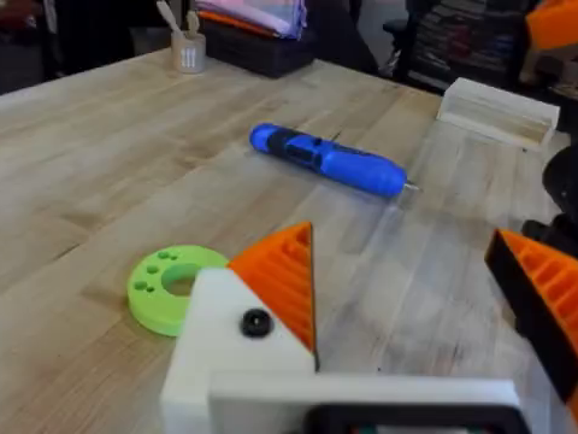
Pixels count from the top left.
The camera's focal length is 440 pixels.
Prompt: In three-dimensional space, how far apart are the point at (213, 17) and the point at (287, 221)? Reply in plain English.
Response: Straight-line distance, the point at (213, 17) to the point at (287, 221): 21.7 inches.

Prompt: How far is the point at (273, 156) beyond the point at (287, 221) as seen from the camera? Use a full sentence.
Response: From the viewpoint, the point at (273, 156) is farther than the point at (287, 221) by approximately 4.4 inches.

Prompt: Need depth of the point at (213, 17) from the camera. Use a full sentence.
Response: From the look of it, the point at (213, 17) is 33.3 inches from the camera.

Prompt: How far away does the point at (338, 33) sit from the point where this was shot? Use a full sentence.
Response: From the viewpoint of this photo, the point at (338, 33) is 66.4 inches away.

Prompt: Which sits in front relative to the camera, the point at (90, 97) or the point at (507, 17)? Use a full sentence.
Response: From the camera's viewpoint, the closer of the point at (90, 97) and the point at (507, 17) is the point at (90, 97).

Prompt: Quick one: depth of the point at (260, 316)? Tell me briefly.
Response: The point at (260, 316) sits 4.5 inches from the camera.

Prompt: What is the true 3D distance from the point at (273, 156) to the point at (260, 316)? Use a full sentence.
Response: Going straight from the point at (273, 156) to the point at (260, 316) covers 19.2 inches.

